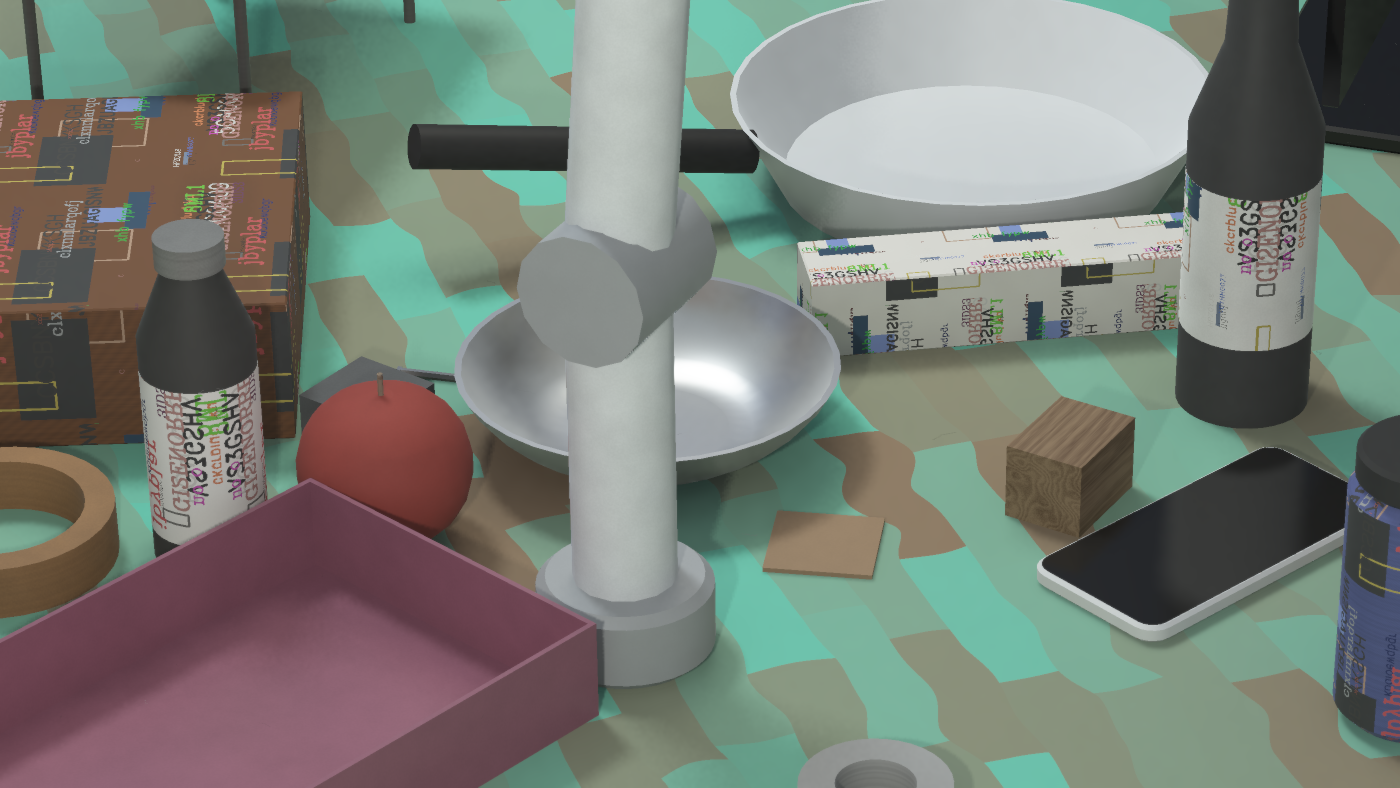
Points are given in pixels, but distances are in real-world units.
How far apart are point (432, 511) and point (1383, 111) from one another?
61.7cm

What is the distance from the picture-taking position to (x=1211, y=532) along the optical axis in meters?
1.87

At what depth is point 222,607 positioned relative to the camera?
1829 millimetres

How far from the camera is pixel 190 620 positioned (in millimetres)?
1817

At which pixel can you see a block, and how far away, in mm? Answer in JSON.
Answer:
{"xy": [1069, 466], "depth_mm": 1866}

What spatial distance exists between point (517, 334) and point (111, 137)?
0.763ft

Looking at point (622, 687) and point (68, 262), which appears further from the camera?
point (68, 262)

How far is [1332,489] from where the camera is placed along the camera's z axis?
1897 millimetres

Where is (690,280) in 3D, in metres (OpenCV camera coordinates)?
(-0.004, -0.045, 1.721)

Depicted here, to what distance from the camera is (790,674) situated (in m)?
1.79

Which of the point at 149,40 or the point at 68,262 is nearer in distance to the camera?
the point at 68,262

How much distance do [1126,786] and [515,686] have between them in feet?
0.80

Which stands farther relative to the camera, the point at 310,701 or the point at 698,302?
the point at 698,302

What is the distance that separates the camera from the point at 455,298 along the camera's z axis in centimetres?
207.3

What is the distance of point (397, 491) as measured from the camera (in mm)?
1837

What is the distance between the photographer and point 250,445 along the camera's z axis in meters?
1.84

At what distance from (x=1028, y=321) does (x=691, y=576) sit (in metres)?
0.30

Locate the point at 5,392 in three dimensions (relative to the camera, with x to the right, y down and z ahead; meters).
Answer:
(-0.309, -0.001, 1.942)

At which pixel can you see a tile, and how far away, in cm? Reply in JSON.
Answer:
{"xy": [824, 545], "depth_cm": 187.3}
